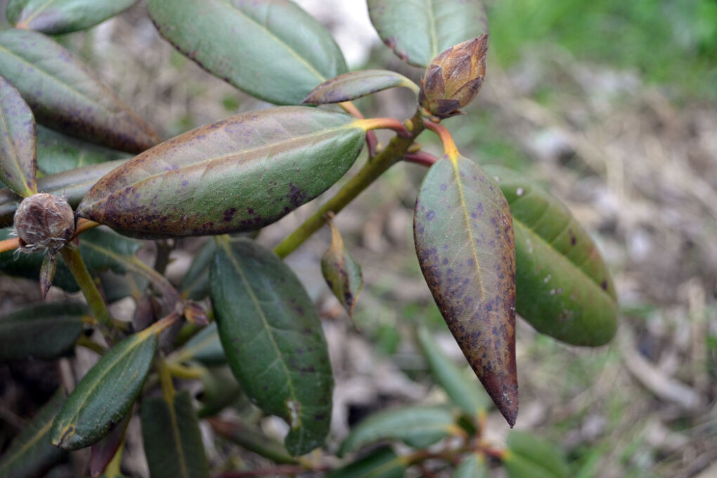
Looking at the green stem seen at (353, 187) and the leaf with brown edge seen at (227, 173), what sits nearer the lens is the leaf with brown edge.
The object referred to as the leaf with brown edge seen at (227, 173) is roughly 7.9 cm long.
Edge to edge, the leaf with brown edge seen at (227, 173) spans 3.0 cm.
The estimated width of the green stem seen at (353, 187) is 0.6 cm.
